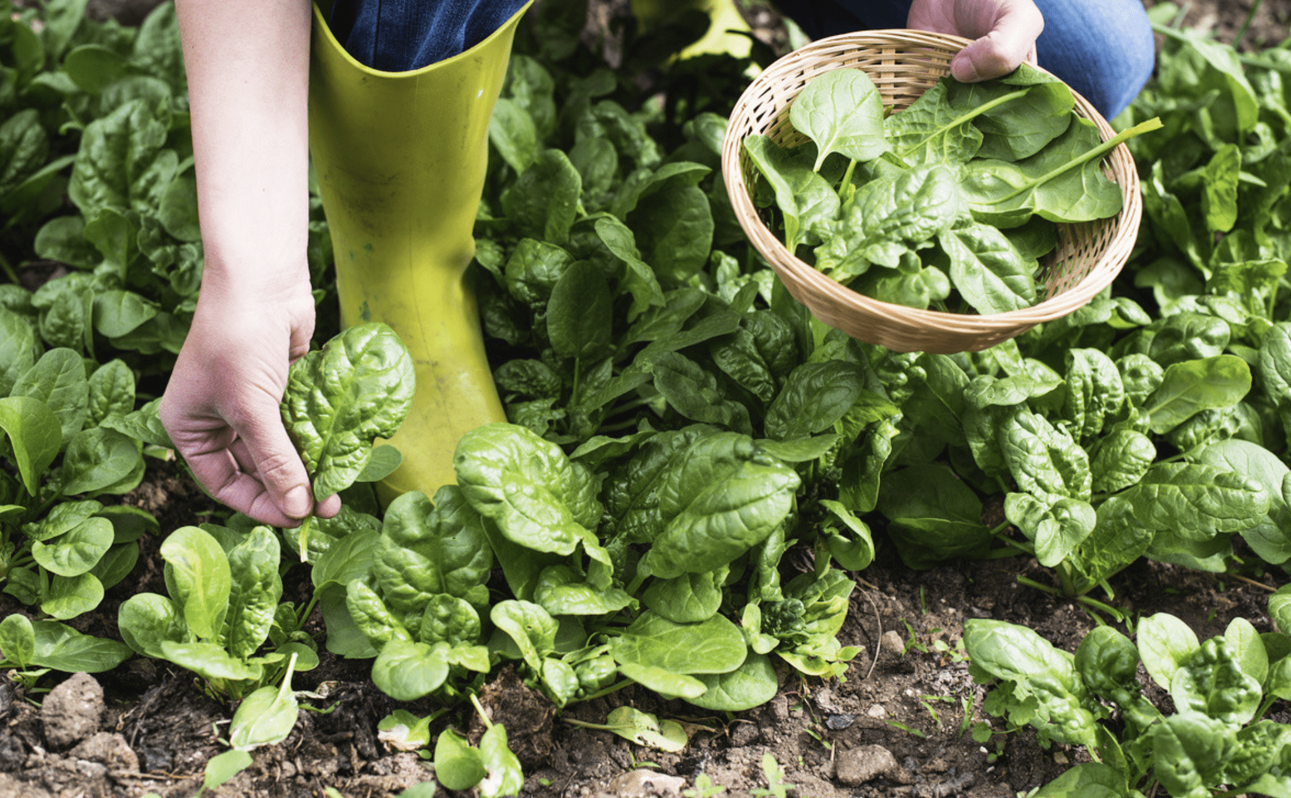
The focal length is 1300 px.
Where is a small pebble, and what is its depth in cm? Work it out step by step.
Location: (71, 711)
Edge pixels: (51, 746), (92, 677)
Apparent span = √((92 − 51)² + (746 − 677)²) = 80 px
Actual span ≈ 4.8 cm
Distance = focal length × actual span ÷ apparent span = 1300 × 4.8 ÷ 80 = 78.0 cm
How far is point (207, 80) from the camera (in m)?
0.712
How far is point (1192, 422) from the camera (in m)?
0.916
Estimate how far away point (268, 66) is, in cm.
72.5
